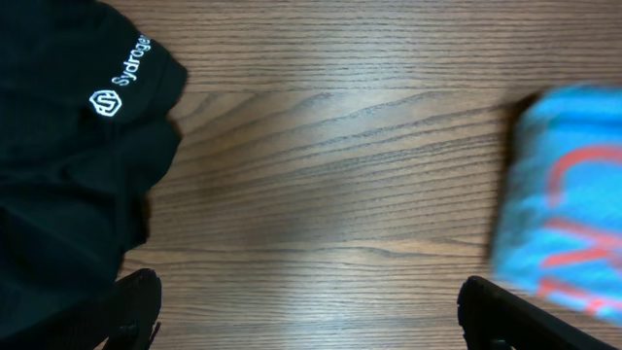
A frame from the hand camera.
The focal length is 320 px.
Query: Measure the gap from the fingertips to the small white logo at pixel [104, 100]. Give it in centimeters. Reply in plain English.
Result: The straight-line distance between the gripper tips and the small white logo at pixel [104, 100] is 17.9 cm.
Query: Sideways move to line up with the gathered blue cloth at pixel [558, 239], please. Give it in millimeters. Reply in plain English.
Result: With respect to the gripper tips, the lateral displacement of the gathered blue cloth at pixel [558, 239] is 200 mm to the right.
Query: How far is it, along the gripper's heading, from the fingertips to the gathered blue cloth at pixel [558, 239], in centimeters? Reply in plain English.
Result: The approach depth from the fingertips to the gathered blue cloth at pixel [558, 239] is about 13.5 cm.
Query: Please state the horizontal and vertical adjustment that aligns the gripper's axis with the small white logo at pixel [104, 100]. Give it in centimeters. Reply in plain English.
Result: The in-plane displacement from the gripper axis to the small white logo at pixel [104, 100] amounts to 12.7 cm to the left and 2.9 cm up.
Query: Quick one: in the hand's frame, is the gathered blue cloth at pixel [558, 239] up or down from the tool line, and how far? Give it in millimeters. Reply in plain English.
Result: The up/down move of the end effector in its own frame that lines it up with the gathered blue cloth at pixel [558, 239] is 86 mm down.
